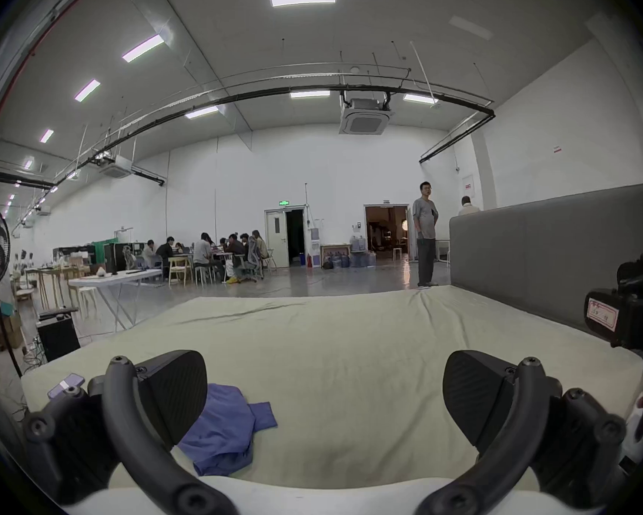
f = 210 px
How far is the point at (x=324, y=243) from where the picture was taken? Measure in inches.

roughly 281.7 in

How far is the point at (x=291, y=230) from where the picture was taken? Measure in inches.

roughly 294.3 in

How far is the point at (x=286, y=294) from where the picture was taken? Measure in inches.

roughly 143.3 in

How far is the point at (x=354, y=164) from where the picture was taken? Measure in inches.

roughly 273.8 in

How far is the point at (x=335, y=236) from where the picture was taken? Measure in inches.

roughly 281.2 in

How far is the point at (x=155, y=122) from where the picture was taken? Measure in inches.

roughly 117.1 in

